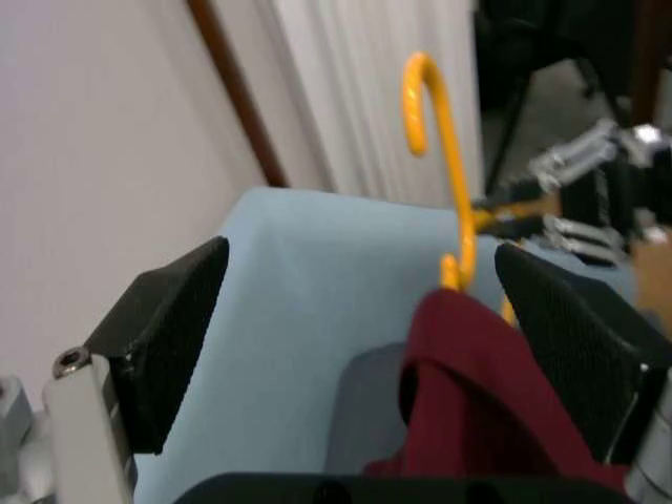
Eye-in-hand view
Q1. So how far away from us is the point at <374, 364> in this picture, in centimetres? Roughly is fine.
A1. 85 centimetres from the camera.

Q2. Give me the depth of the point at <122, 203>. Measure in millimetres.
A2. I'd say 578 millimetres.

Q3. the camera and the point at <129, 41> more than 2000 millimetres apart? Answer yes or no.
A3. No.

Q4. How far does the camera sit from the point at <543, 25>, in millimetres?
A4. The point at <543, 25> sits about 1113 millimetres away.

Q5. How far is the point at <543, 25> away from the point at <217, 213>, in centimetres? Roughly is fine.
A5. ~113 centimetres

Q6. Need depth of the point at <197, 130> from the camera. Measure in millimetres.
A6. I'd say 778 millimetres.

